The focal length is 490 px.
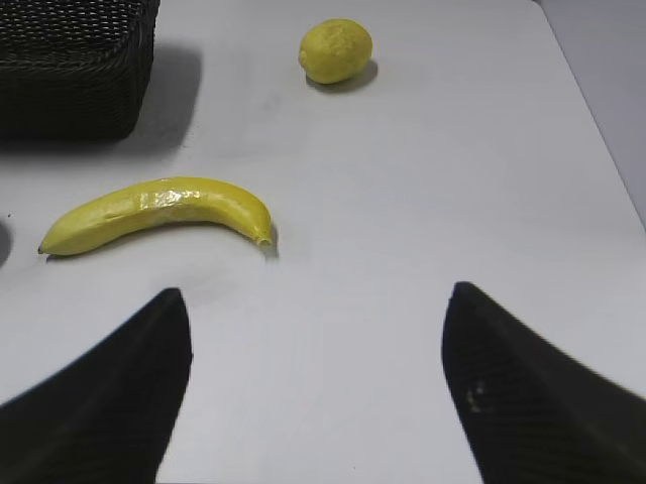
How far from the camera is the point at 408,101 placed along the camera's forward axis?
55.2cm

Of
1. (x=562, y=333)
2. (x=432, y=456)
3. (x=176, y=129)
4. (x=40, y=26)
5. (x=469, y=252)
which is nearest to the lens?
(x=432, y=456)

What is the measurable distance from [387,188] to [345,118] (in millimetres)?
113

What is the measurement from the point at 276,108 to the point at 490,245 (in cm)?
27.6

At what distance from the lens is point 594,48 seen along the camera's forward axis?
1.773 feet

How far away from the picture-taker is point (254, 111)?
54.6cm

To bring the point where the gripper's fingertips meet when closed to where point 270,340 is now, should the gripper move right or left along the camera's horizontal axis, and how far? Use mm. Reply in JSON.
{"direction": "left", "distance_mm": 40}

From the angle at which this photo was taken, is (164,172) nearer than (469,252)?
No

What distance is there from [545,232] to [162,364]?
1.282ft

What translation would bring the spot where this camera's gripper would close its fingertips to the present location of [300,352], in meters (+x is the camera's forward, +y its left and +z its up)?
(0.243, 0.017, -0.069)

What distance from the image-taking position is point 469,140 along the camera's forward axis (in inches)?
19.79

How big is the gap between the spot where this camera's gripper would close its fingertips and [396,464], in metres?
0.234

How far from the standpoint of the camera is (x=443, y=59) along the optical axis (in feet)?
1.973

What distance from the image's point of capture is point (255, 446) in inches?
12.77

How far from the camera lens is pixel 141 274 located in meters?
0.412

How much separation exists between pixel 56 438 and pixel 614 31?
59.0 cm

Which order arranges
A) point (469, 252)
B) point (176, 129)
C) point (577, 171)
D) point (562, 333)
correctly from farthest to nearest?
point (176, 129) → point (577, 171) → point (469, 252) → point (562, 333)

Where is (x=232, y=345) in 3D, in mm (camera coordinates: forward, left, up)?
(370, 69, -91)

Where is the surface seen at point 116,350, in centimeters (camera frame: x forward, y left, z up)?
(8.8, 3.7, -2.2)

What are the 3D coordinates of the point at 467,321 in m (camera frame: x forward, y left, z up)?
(0.106, -0.030, -0.021)

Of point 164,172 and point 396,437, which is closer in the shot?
point 396,437

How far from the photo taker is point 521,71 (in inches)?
22.86

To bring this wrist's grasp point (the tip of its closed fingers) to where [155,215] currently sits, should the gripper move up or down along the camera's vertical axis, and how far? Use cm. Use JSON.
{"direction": "up", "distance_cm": 3.3}

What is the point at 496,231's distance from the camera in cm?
42.5

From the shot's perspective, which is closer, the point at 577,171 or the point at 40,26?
the point at 577,171

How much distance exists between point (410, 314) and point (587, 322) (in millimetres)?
128
